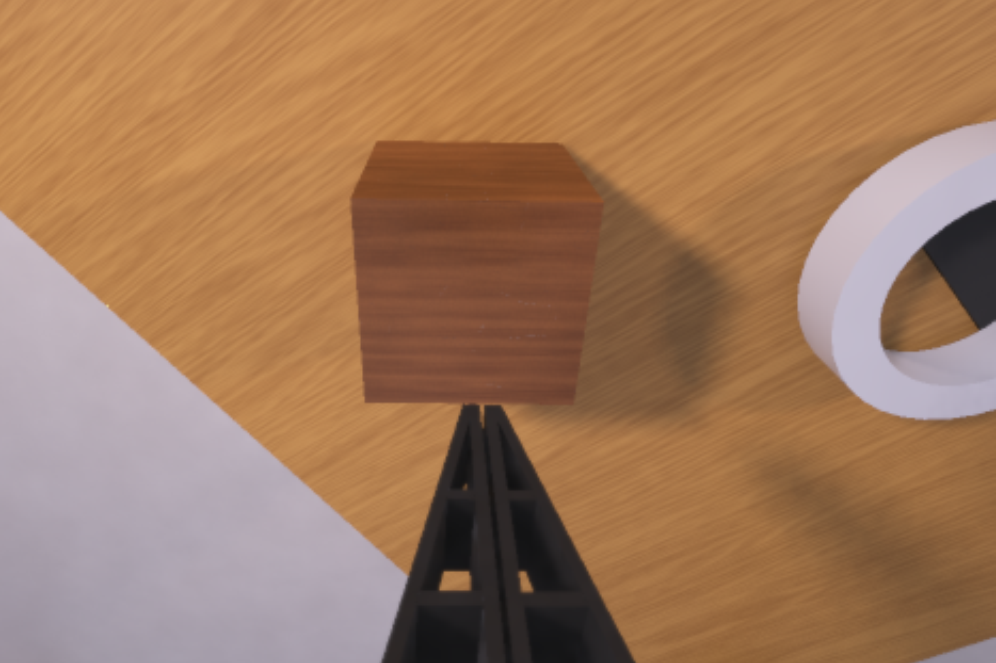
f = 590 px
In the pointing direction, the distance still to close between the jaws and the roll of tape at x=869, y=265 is 88 millimeters.
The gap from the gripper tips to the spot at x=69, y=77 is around 182 millimeters.
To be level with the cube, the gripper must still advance 52 millimeters.
